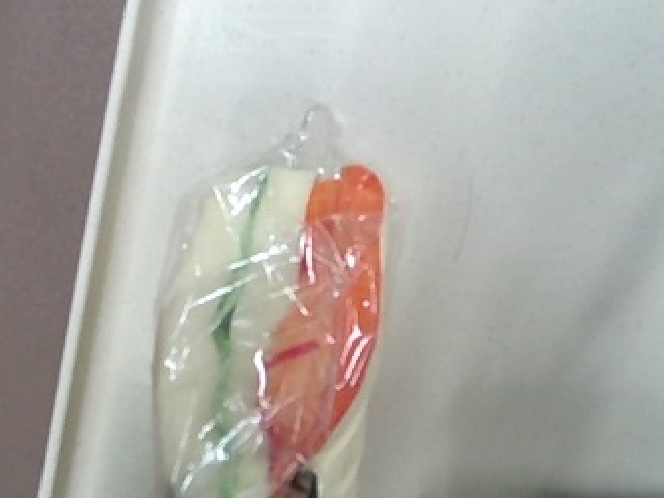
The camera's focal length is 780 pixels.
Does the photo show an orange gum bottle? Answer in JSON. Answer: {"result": false}
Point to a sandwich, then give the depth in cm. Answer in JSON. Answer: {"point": [266, 343], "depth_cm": 15.1}
